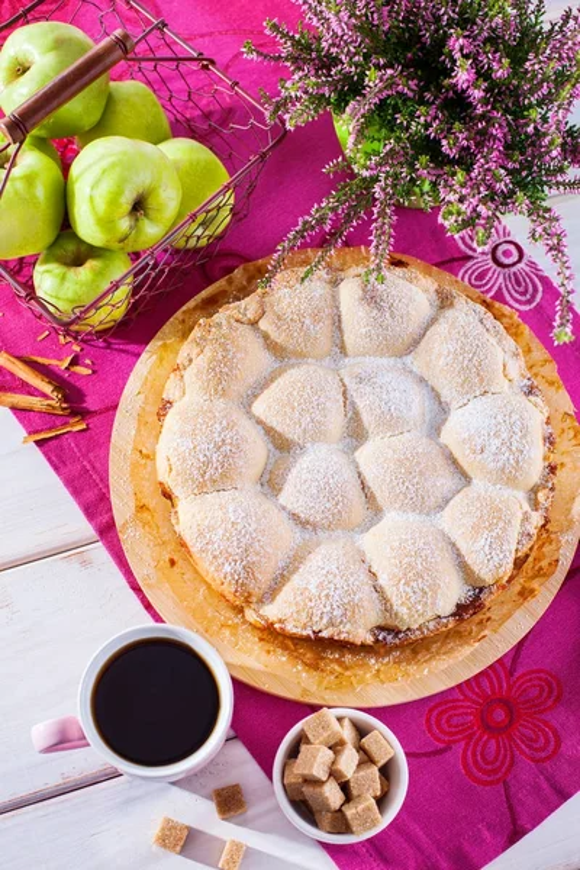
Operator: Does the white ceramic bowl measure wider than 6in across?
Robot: No
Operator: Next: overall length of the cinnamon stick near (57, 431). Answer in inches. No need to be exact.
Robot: That's around 2in.
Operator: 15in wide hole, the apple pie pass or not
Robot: Yes
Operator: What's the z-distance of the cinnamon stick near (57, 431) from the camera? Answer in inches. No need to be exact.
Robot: I'd estimate 36in.
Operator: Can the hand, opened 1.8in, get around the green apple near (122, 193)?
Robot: No
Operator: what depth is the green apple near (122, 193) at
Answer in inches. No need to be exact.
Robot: 33in.
